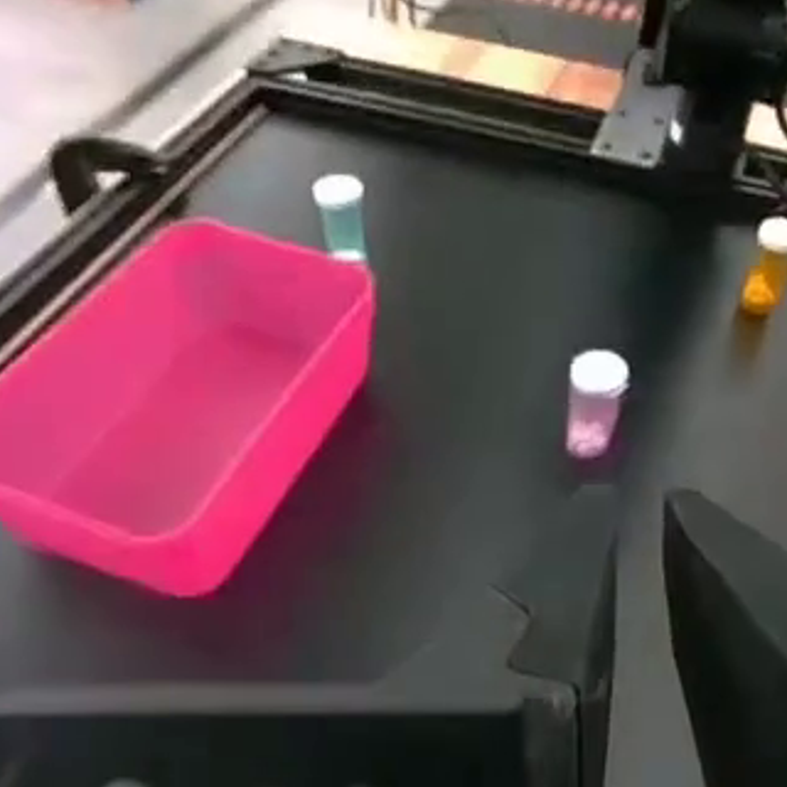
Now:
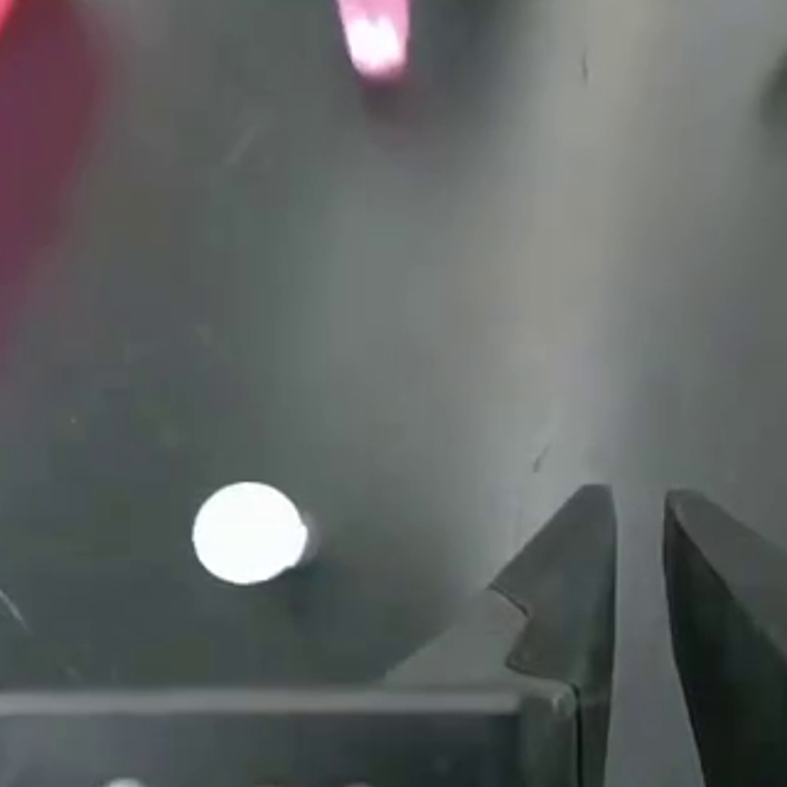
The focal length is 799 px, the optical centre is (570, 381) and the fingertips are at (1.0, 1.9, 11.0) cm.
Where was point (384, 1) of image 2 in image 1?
[601, 405]
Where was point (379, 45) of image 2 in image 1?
[590, 436]
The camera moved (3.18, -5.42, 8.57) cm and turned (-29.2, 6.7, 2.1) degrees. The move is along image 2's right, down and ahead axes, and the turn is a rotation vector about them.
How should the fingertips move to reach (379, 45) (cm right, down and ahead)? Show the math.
Same point in image 1: (590, 436)
Lens distortion: small
Without the rotation = (590, 436) rotated by (29.2, -6.7, -2.1) degrees = (485, 4)
Parallax in x = 485 - 379 = 106 px
Pixels from centre = 485 - 570 = -85 px
Depth = (focal length · move right - pixels from centre · move ahead) / parallax = (799 · 3.18 - (-85) · 8.57) / 106 = (2540.82 - (-728.45)) / 106 = 3269.27 / 106 = 30.8 cm
Right of the camera = (x - centre x) · depth / focal length = (379 - 570) · 30.8 / 799 = -7.4 cm
Down from the camera = (y - centre y) · depth / focal length = (45 - 381) · 30.8 / 799 = -13.0 cm
Offset = (right, down, depth) - fingertips = (-7.4, -13.0, 30.8) - (1.0, 1.9, 11.0) = (-8.4, -14.9, 19.8) cm
Would the fingertips close on that exact spot? no
